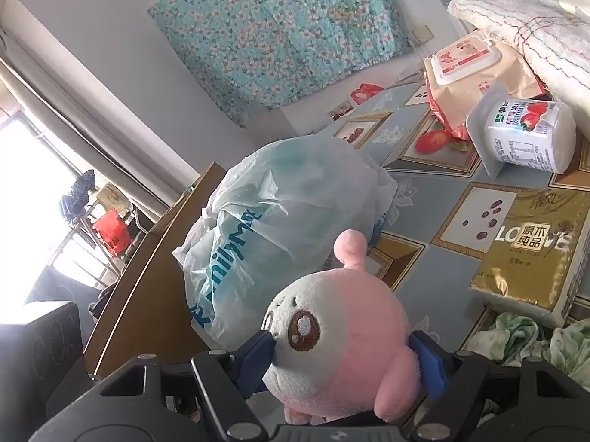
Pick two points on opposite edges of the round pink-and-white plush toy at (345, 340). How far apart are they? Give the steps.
Physical size ≈ 6.9 cm
Edge pixels: (265, 385), (403, 308)
Apparent size = √((403 − 265)² + (385 − 308)²) = 158 px
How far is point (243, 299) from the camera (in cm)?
24.4
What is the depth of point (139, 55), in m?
1.299
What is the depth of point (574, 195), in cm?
13.6
